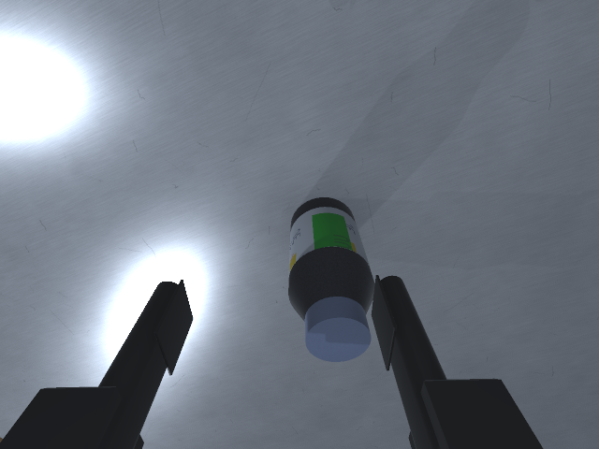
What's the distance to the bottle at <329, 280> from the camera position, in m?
Approximately 0.153m

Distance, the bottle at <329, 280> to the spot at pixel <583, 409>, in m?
Approximately 0.410m

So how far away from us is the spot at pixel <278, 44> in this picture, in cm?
Approximately 17.4cm

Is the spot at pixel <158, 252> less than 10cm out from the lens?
No

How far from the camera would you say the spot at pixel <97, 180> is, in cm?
Approximately 21.3cm

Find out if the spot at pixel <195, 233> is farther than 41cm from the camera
No

